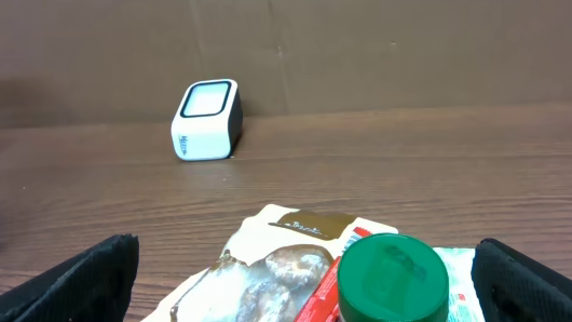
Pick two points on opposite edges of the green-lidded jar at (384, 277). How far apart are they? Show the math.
Actual span ≈ 6.2 cm
Endpoints: (338, 277), (447, 277)
Apparent span = 447 - 338 = 109 px
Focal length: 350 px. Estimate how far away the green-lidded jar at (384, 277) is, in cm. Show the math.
Distance = focal length · actual span / apparent span = 350 · 6.2 / 109 = 19.9 cm
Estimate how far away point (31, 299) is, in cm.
6.1
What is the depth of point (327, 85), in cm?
62.3
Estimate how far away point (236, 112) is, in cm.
57.5
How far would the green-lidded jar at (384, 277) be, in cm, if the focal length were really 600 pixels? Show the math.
Distance = focal length · actual span / apparent span = 600 · 6.2 / 109 = 34.1 cm
